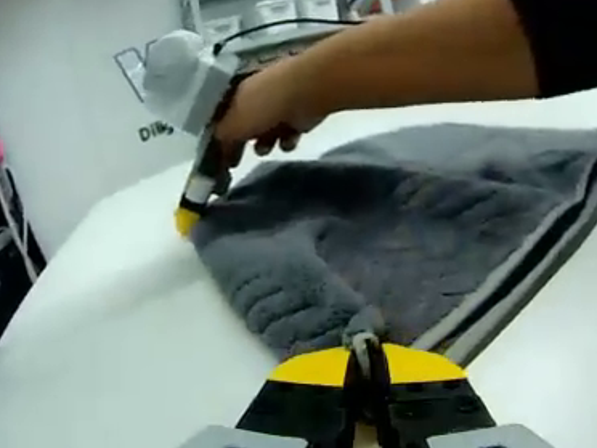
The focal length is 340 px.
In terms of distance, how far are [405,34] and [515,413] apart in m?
0.21

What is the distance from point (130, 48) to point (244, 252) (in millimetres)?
2743

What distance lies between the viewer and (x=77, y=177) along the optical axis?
219.4cm

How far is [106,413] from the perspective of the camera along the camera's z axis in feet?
0.45

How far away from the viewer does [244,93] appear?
0.799 ft

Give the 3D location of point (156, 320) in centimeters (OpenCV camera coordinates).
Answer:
(-9.7, 6.5, 20.9)

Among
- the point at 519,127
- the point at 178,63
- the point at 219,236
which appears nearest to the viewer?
the point at 178,63

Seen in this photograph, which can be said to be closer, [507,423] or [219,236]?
[507,423]

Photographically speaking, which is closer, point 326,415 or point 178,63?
point 326,415

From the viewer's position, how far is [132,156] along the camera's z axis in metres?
2.41

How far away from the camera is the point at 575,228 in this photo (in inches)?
5.58

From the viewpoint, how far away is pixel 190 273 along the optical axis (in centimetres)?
26.2

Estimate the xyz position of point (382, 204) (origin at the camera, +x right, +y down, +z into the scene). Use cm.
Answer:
(5.5, -1.3, 22.0)

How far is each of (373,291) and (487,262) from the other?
5.7 centimetres

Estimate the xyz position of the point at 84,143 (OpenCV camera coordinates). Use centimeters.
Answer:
(-167.0, -55.5, 218.2)

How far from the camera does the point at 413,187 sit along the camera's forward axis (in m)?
0.21

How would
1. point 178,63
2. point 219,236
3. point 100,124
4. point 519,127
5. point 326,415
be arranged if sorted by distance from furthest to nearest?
1. point 100,124
2. point 519,127
3. point 219,236
4. point 178,63
5. point 326,415

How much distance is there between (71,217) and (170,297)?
258.9 cm

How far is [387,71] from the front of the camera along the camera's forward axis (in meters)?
0.20

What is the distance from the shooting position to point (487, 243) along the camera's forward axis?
0.15 m

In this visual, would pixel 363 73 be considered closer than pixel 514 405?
No

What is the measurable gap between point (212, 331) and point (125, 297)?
0.12 meters

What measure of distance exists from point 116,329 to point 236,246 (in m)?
0.11
